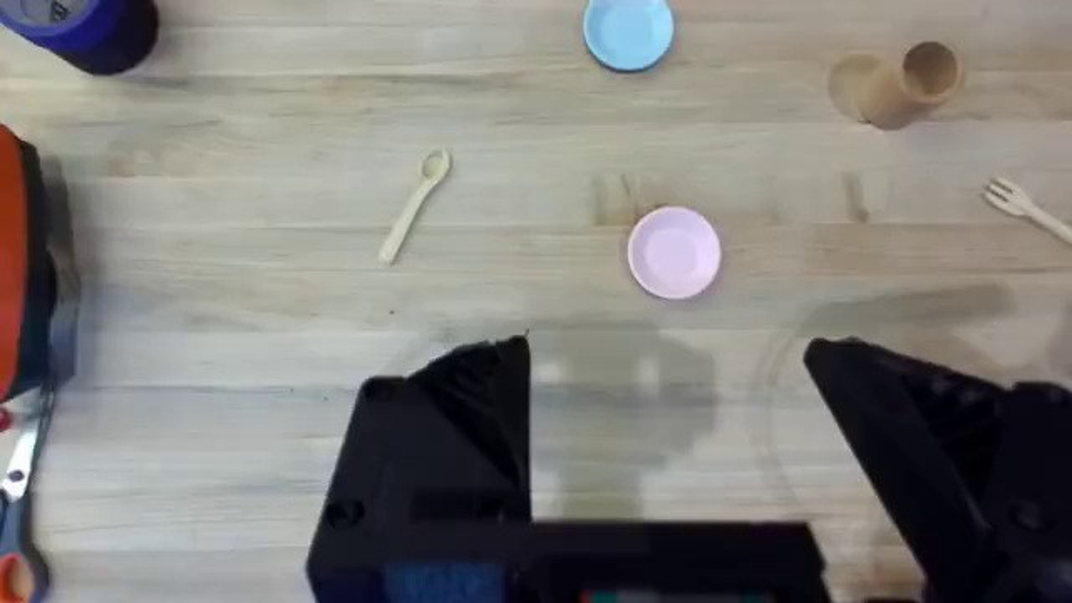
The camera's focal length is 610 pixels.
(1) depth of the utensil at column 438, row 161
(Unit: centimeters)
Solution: 53.8
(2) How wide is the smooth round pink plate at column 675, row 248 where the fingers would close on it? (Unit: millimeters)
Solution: 78
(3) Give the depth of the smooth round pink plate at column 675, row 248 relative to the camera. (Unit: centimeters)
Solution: 52.7
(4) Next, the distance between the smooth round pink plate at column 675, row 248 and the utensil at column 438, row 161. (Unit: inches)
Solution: 8.7
